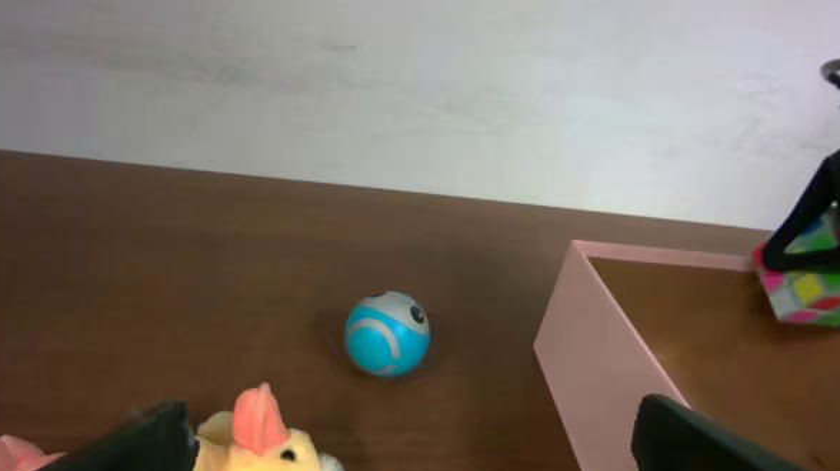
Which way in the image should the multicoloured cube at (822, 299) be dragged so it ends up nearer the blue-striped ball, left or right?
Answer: left
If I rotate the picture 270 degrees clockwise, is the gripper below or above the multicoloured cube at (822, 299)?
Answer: below
